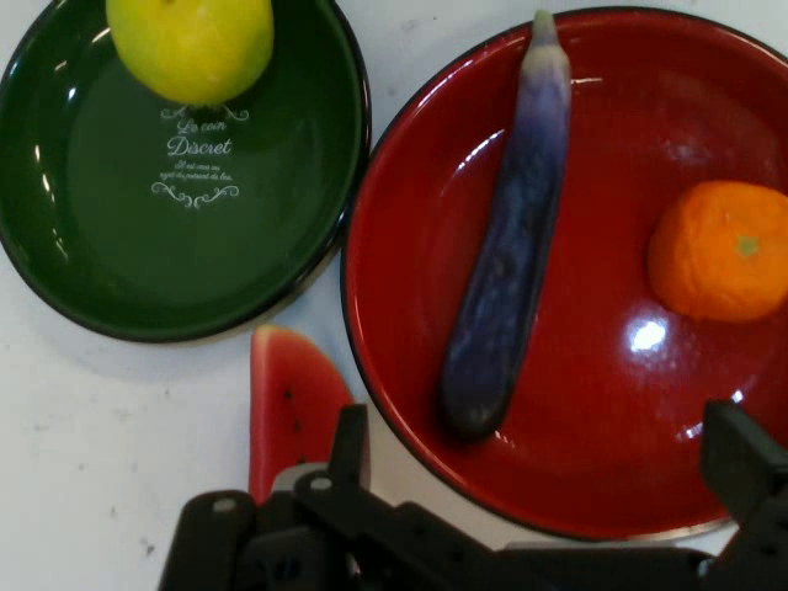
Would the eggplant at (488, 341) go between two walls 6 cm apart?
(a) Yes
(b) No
(a)
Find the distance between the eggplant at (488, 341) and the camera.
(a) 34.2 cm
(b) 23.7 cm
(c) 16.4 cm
(a)
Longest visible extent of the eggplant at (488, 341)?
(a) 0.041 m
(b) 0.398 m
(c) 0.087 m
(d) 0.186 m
(d)
